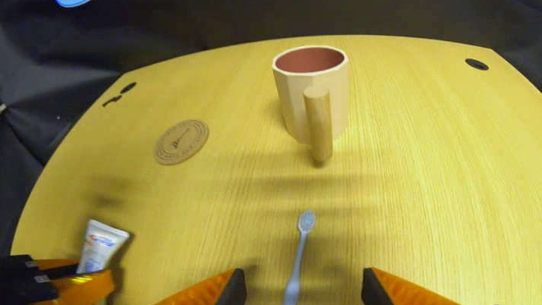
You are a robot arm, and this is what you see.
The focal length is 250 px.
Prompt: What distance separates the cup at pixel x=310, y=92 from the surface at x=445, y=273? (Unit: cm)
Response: 21.1

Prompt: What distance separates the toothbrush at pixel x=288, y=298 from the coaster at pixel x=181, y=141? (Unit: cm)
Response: 27.2

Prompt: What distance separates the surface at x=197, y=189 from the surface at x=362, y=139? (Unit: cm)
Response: 20.0

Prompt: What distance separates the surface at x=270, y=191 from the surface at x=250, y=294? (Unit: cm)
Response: 11.7

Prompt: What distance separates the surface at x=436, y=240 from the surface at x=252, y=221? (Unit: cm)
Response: 17.4

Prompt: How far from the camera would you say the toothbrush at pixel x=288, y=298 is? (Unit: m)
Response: 0.163

